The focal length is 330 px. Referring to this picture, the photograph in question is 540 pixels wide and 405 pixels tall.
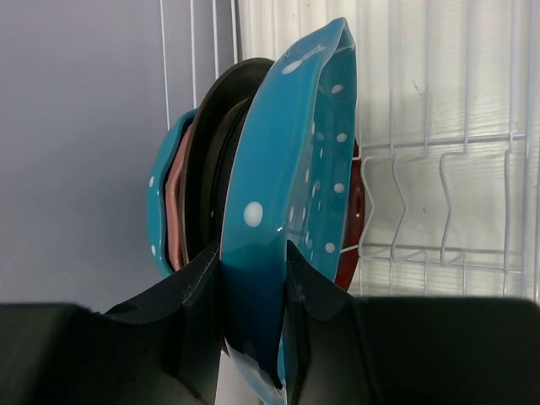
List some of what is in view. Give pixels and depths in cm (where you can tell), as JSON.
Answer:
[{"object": "dark-rimmed plate", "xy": [211, 143], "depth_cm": 19.8}, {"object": "dish rack", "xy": [439, 194], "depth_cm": 30.9}, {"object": "pink plate", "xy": [176, 211]}, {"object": "bright blue dotted plate", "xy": [295, 152], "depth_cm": 10.9}]

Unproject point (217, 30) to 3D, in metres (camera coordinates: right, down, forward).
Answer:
(-0.058, -0.208, 0.384)

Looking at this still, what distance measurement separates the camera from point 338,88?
0.214m

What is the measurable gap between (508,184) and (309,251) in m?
0.190

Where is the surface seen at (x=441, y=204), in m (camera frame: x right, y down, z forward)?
(0.165, -0.003, 0.309)

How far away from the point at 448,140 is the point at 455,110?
27 mm

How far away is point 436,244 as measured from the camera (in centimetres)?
31.4

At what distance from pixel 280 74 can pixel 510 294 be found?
29.5 centimetres

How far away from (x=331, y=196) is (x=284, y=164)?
0.477ft

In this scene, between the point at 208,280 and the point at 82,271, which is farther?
the point at 82,271

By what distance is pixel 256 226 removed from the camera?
0.107 metres

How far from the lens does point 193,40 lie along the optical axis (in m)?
0.362

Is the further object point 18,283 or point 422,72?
point 422,72

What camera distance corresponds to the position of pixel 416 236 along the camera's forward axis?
32.2 centimetres

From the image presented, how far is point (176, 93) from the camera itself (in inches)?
13.83

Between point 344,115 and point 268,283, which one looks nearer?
point 268,283

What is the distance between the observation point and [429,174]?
1.022 ft

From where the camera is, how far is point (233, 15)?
1.309 ft
